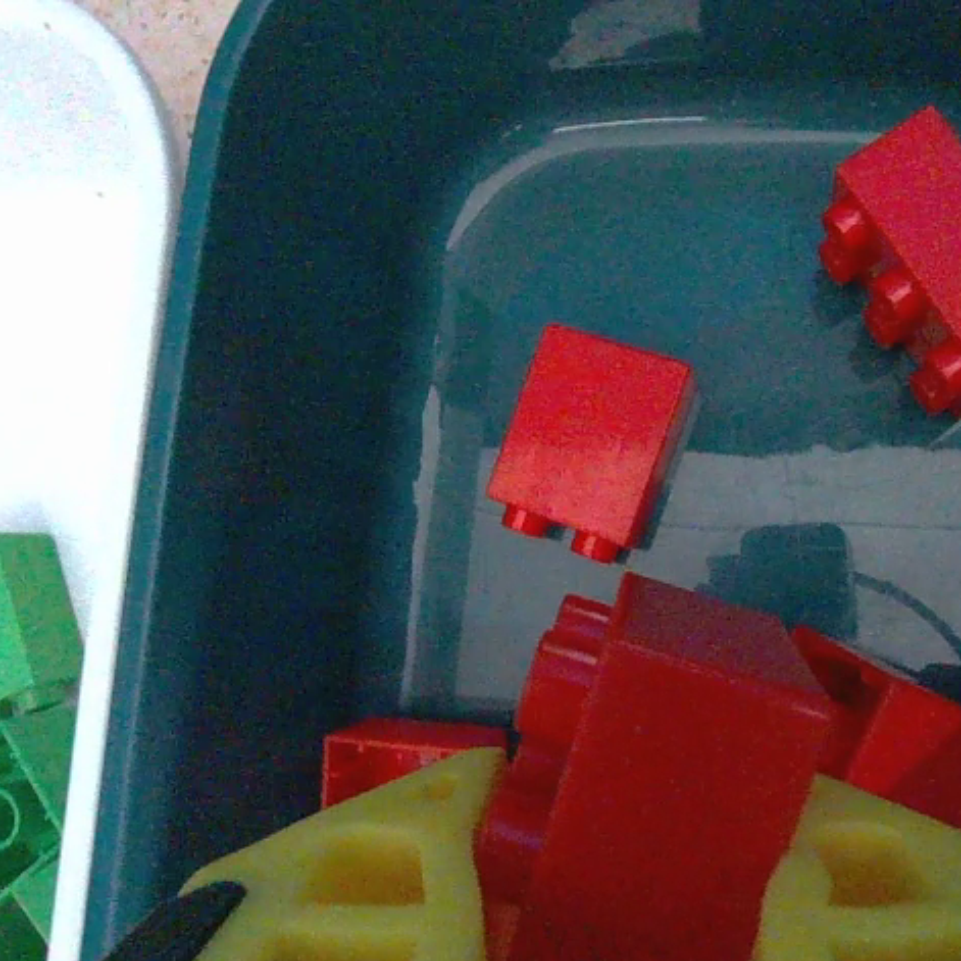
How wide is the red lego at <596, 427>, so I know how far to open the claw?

3.3 cm

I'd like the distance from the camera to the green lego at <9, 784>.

17.5 cm

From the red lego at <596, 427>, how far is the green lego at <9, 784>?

15.2 cm

